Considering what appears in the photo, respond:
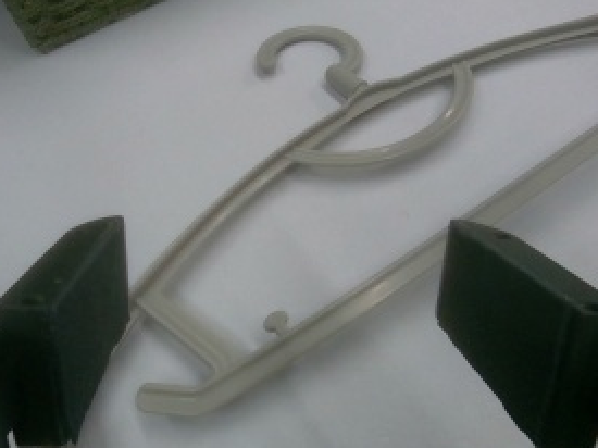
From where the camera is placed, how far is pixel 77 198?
241mm

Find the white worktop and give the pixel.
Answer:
[140,105]

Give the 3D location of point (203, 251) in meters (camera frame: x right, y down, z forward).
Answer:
(-0.046, 0.013, 0.222)

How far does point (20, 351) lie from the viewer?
6.5cm

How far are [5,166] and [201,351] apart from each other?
0.559ft

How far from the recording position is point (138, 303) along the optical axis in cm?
19.4

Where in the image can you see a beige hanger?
[346, 159]

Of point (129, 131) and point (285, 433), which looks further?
point (129, 131)

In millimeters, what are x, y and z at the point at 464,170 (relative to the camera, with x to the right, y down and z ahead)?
(81, -27, 246)

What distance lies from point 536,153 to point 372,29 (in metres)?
0.13

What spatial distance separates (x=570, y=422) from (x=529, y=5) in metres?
0.32

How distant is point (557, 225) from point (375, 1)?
198 millimetres

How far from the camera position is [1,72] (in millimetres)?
304

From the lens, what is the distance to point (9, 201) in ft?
0.79

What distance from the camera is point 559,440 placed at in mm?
78

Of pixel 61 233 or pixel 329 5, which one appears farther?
pixel 329 5

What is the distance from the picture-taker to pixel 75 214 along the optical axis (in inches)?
9.29

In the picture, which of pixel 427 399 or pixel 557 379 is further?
pixel 427 399

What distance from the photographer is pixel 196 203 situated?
23.8 cm
